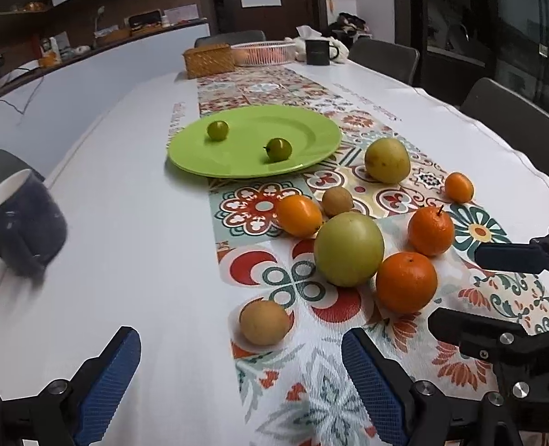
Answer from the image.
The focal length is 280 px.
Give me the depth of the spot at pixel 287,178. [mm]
293 mm.
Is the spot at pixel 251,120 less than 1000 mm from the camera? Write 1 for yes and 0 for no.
1
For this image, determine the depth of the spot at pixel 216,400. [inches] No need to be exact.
5 in.
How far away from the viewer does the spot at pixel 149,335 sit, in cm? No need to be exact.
16 cm.
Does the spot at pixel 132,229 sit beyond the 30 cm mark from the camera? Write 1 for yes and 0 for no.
0
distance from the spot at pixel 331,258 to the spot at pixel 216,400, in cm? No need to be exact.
11 cm.
